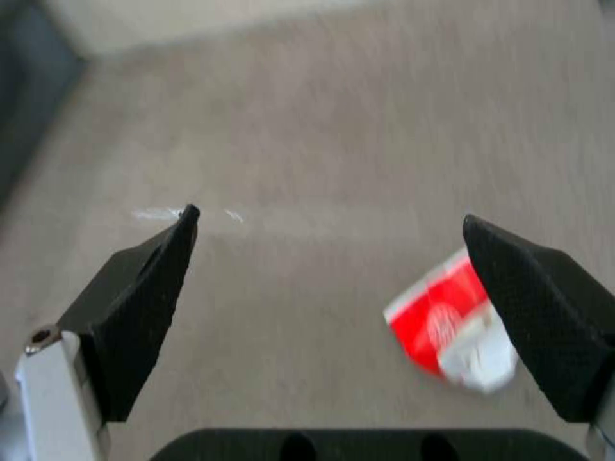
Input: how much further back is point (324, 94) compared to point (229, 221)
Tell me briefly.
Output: Something like 8.4 centimetres.
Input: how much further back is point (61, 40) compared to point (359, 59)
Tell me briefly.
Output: Something like 17.8 centimetres.
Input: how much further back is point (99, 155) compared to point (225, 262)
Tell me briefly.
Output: Something like 23.9 centimetres.
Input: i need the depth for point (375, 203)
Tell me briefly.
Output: Estimated at 50.1 centimetres.
